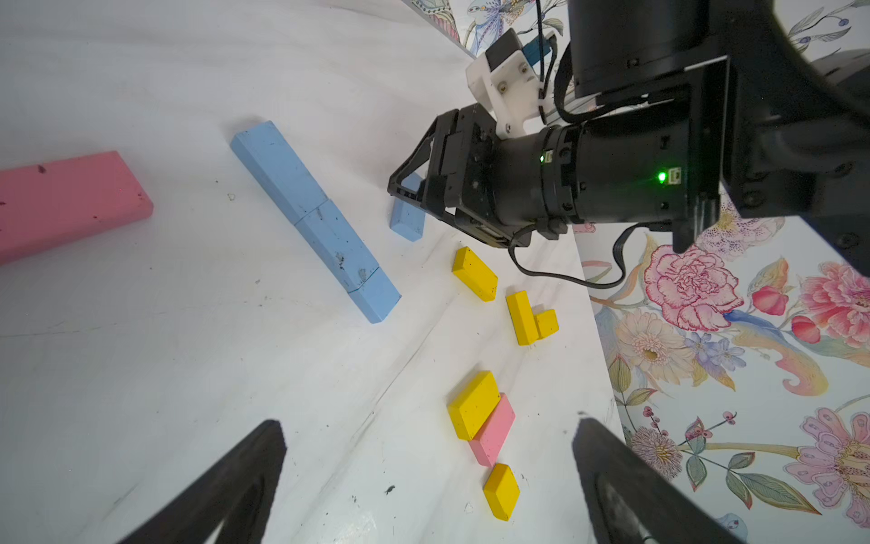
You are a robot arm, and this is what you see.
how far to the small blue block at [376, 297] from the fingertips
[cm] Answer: around 15 centimetres
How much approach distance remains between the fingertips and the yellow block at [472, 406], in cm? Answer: around 13 centimetres
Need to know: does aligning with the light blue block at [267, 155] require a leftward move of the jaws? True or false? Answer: true
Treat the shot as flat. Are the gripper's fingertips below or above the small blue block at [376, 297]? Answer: below
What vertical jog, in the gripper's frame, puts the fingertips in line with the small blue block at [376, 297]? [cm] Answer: down 4 centimetres
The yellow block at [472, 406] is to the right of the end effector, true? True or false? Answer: true
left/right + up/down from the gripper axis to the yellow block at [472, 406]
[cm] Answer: right 4 centimetres and down 15 centimetres
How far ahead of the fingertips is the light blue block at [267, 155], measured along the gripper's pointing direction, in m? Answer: around 0.15 metres
